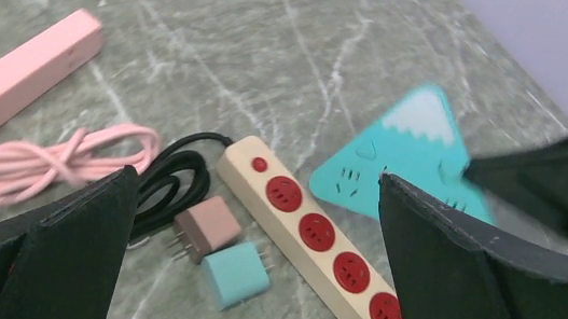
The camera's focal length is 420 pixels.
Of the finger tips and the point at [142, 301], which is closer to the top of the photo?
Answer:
the finger tips
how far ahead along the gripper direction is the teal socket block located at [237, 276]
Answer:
4.3 cm
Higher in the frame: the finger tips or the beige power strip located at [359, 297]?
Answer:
the finger tips
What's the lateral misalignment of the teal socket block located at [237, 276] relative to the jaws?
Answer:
2.3 cm to the left
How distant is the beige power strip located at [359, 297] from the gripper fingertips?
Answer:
25.1 cm
